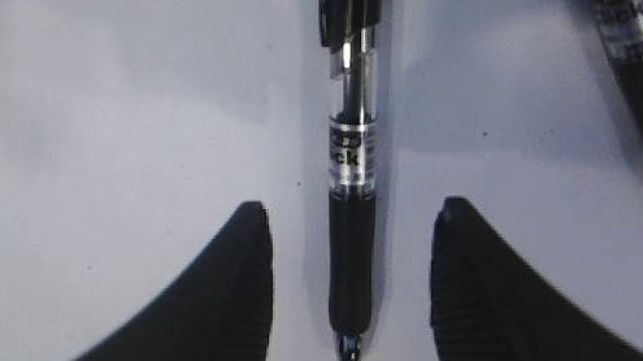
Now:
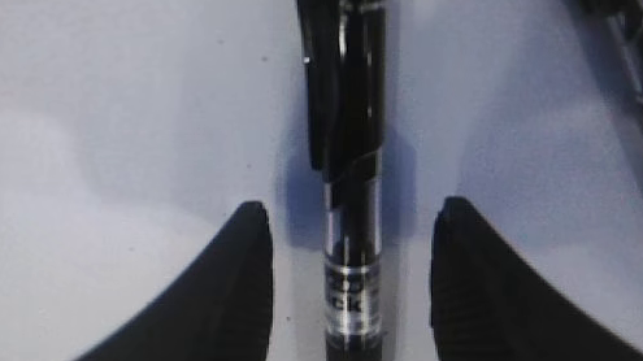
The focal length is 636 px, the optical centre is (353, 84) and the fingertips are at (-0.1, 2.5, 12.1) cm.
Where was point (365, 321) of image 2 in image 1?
[362, 174]
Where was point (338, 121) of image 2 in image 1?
[342, 0]
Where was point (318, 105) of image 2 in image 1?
out of view
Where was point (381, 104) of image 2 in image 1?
out of view
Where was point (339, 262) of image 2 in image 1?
[341, 121]
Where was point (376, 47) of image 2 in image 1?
out of view
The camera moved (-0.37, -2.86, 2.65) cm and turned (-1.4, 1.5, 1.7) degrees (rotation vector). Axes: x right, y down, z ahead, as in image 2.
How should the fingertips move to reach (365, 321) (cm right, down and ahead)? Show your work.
Same point in image 1: (362, 174)
Lens distortion: small
Corrected for the turn = (362, 174) rotated by (1.4, -1.5, -1.7) degrees = (348, 158)
Shift in y = 158 - 321 = -163 px
Pixels from centre = 158 - 84 = 74 px
Depth = (focal length * move down - pixels from centre * move ahead) / shift = (636 * (-2.86) - 74 * 2.65) / (-163) = (-1818.96 - 196.1) / (-163) = -2015.06 / (-163) = 12.4 cm
Right of the camera = (x - centre x) * depth / focal length = (365 - 353) * 12.4 / 636 = 0.2 cm
Down from the camera = (y - centre y) * depth / focal length = (321 - 84) * 12.4 / 636 = 4.6 cm
Offset = (right, down, depth) - fingertips = (0.2, 4.6, 12.4) - (-0.1, 2.5, 12.1) = (0.3, 2.1, 0.3) cm
Between the fingers? no
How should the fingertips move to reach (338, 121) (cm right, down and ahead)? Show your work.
Same point in image 1: (342, 0)
Lens distortion: small
Corrected for the turn = (342, 0) rotated by (1.4, -1.5, -1.7) degrees = (323, -15)
Shift in y = -15 - 121 = -136 px
Pixels from centre = -15 - 84 = -99 px
Depth = (focal length * move down - pixels from centre * move ahead) / shift = (636 * (-2.86) - (-99) * 2.65) / (-136) = (-1818.96 - (-262.35)) / (-136) = -1556.61 / (-136) = 11.4 cm
Right of the camera = (x - centre x) * depth / focal length = (338 - 353) * 11.4 / 636 = -0.3 cm
Down from the camera = (y - centre y) * depth / focal length = (121 - 84) * 11.4 / 636 = 0.7 cm
Offset = (right, down, depth) - fingertips = (-0.3, 0.7, 11.4) - (-0.1, 2.5, 12.1) = (-0.2, -1.8, -0.7) cm
Between the fingers? no
